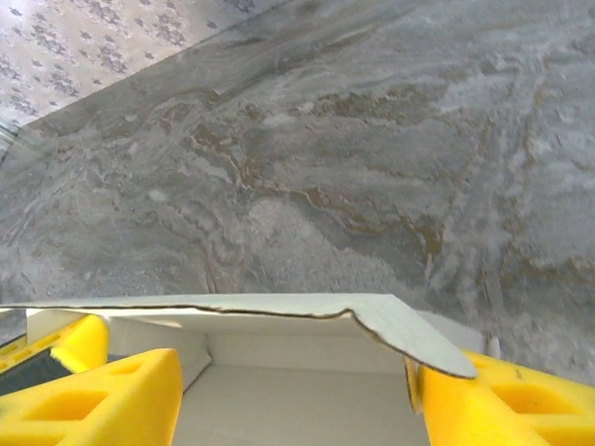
deeper of the spot at pixel (123, 233) and the spot at pixel (463, 58) = the spot at pixel (123, 233)
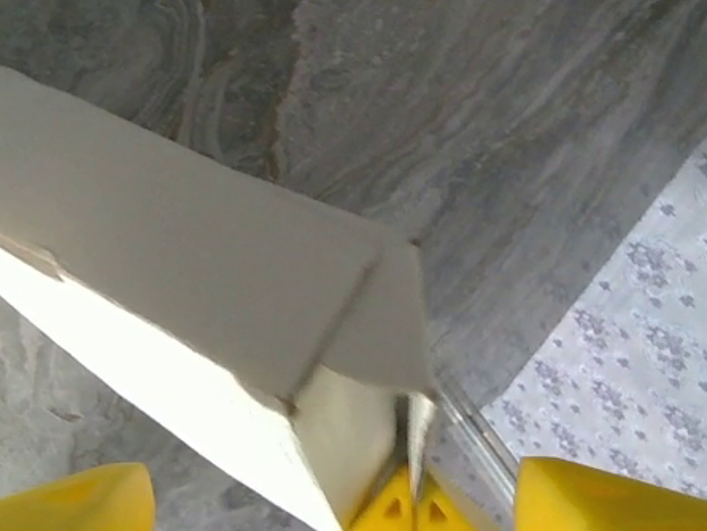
deeper of the spot at pixel (216, 282) and the spot at pixel (293, 64) = the spot at pixel (293, 64)
